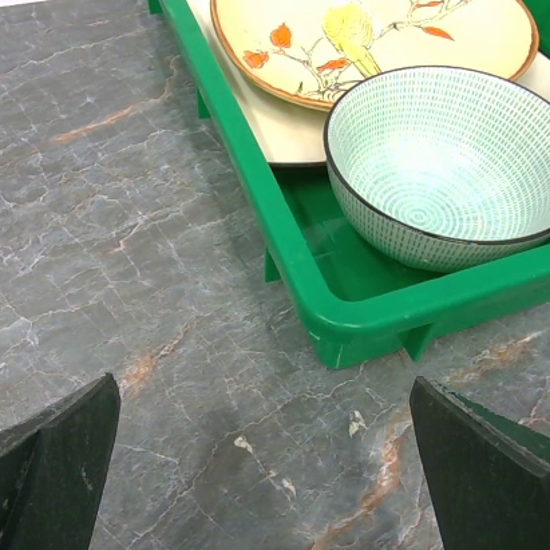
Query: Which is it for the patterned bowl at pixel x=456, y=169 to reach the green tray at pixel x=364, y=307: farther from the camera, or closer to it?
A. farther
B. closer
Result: B
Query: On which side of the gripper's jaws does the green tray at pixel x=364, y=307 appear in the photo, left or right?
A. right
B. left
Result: A
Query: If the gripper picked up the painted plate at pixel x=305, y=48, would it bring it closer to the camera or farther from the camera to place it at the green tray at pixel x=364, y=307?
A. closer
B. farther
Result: A
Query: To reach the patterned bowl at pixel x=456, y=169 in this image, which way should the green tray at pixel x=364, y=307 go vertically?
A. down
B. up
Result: B
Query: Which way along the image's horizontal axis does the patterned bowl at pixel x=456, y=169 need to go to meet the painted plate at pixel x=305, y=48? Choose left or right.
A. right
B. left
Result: B
